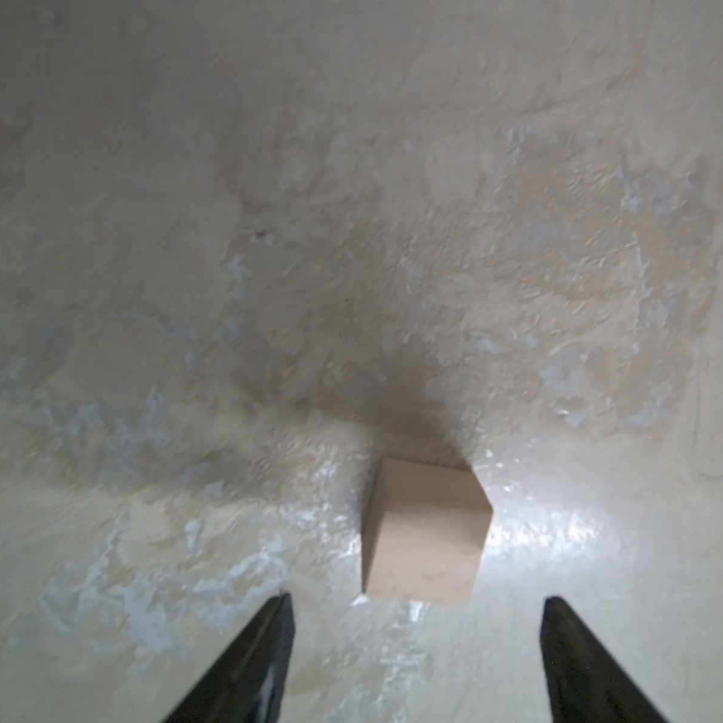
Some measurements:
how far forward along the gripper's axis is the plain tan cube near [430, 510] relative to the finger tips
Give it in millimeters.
About 14 millimeters.

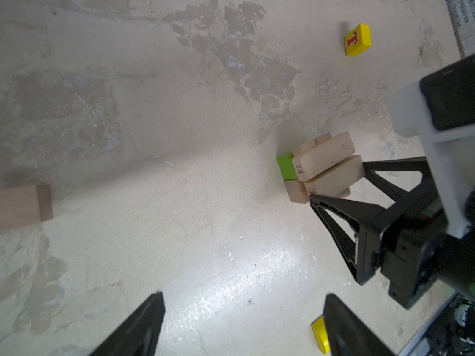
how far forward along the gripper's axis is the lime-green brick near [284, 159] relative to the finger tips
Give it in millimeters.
About 165 millimeters.

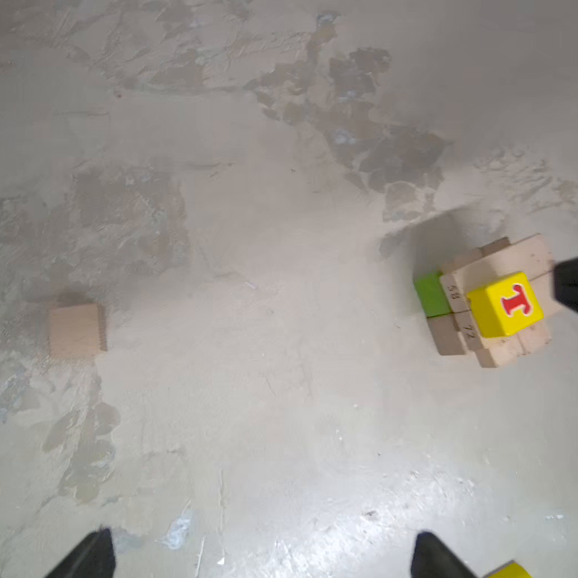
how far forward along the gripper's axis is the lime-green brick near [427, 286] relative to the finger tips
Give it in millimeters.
About 195 millimeters.

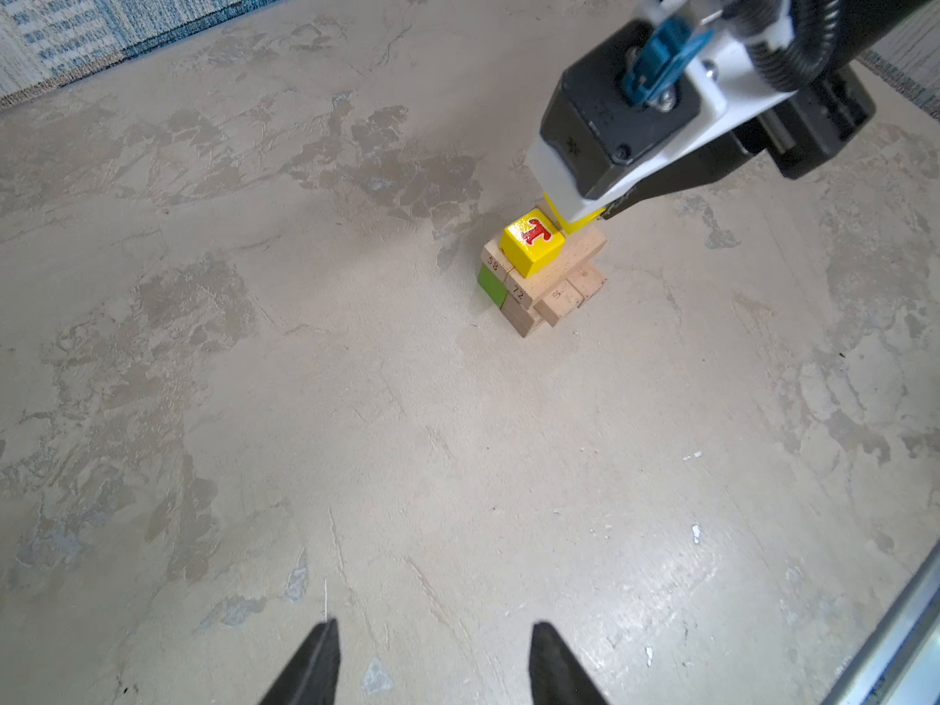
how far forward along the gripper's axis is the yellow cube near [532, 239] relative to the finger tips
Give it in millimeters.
About 208 millimeters.

